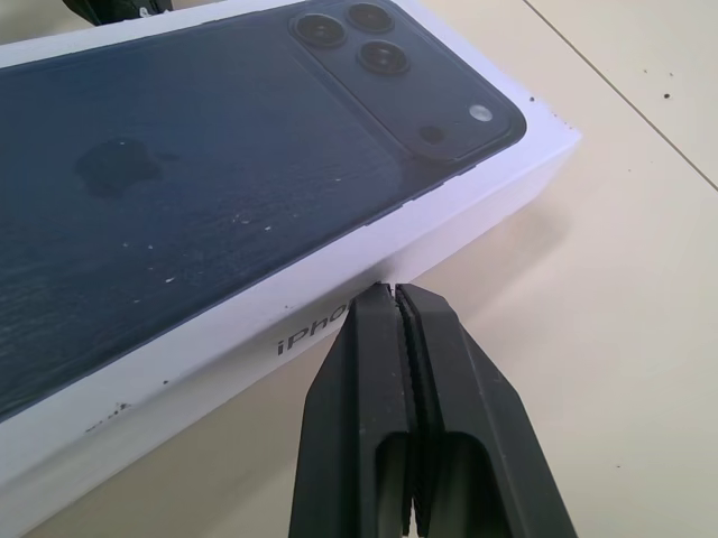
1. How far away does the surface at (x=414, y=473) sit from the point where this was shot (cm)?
6.2 cm.
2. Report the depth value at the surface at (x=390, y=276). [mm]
101 mm.
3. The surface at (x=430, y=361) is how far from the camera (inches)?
2.6 in.
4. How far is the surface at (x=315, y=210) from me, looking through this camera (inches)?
3.7 in.
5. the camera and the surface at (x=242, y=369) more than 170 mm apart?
Nope.
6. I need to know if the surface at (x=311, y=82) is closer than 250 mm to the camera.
Yep.
